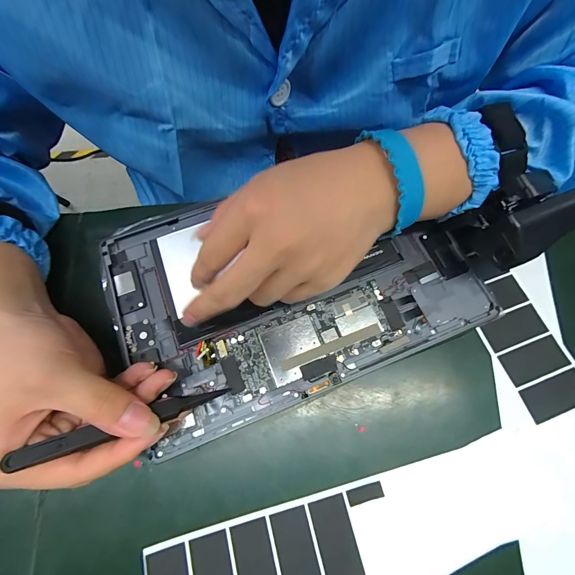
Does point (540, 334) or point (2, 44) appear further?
point (540, 334)

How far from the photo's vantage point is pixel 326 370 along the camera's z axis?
0.21 meters

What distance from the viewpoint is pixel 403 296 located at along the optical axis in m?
0.22

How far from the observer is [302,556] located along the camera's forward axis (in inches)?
7.58

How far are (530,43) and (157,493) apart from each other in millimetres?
409

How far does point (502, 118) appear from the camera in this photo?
0.20 meters

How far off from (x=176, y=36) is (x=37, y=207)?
188 millimetres

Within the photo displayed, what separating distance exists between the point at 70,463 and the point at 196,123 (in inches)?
9.41

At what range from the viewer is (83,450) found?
0.516 feet

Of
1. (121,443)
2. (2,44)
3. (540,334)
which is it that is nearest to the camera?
(121,443)

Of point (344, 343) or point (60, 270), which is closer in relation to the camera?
point (344, 343)

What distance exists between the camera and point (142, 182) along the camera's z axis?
35.9 centimetres

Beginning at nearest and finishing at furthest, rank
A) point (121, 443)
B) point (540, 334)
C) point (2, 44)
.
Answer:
point (121, 443) → point (2, 44) → point (540, 334)

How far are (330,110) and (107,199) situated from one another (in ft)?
4.26

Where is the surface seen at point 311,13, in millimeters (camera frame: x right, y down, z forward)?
(15, -173, 190)

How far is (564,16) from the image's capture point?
0.20m

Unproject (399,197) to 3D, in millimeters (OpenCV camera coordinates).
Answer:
(65, -52, 174)

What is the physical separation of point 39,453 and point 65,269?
0.534 feet

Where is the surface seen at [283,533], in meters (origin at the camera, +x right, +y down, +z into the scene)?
(-0.003, 0.161, 0.197)

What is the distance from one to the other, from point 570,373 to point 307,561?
0.23 m

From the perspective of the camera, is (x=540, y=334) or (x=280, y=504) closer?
(x=280, y=504)

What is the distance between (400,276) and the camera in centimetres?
22.8

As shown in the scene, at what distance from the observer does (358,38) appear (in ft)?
0.67
